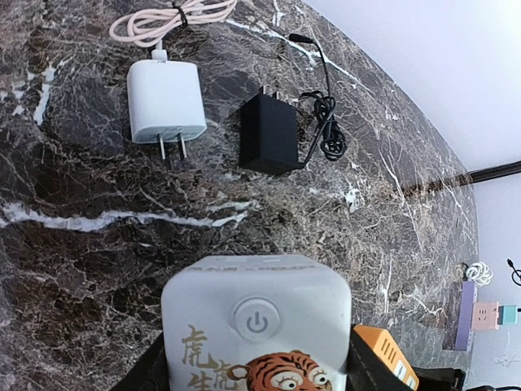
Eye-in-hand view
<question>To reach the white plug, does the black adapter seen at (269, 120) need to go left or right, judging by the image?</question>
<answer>left</answer>
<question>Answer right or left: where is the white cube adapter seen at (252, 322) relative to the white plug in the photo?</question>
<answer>right</answer>
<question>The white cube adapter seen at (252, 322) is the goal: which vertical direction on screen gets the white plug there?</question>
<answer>down</answer>
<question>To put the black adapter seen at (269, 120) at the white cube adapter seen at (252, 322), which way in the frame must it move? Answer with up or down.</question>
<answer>down</answer>
